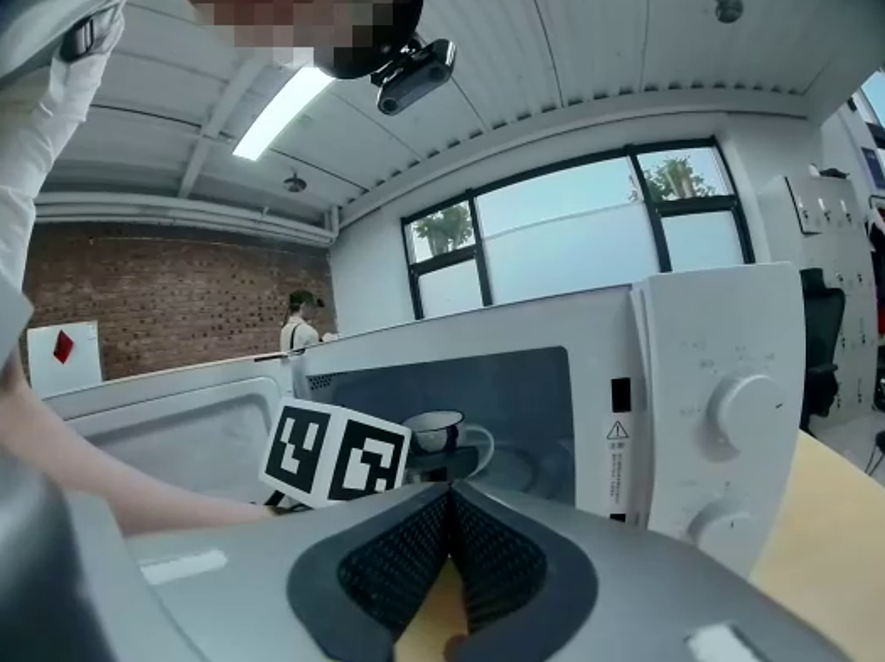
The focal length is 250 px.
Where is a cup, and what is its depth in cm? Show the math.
Location: (432, 437)
Opposite edges: (442, 452), (460, 412)
Span in pixels = √((460 − 442)² + (452 − 412)²) = 44 px
True span ≈ 5.1 cm
Depth = focal length × true span ÷ span in pixels = 250 × 5.1 ÷ 44 = 29.0 cm
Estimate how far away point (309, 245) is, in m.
3.006
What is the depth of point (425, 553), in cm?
8.5
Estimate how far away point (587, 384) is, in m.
0.156
